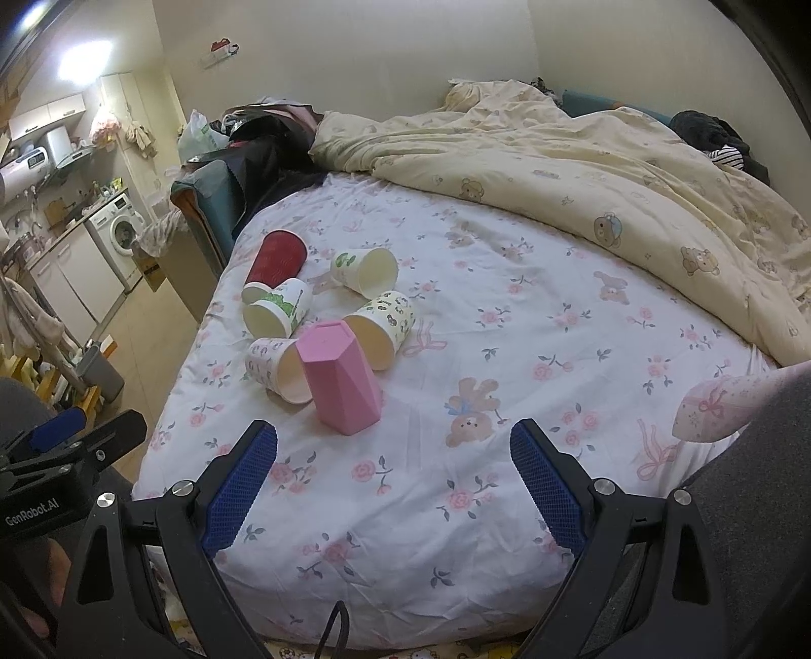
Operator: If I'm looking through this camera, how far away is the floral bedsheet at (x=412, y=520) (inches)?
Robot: about 8.1 inches
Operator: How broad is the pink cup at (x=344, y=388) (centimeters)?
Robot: about 5.4 centimeters
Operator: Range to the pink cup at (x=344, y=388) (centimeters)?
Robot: about 25.2 centimeters
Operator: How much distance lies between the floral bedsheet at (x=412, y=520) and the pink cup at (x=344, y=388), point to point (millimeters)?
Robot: about 119 millimeters
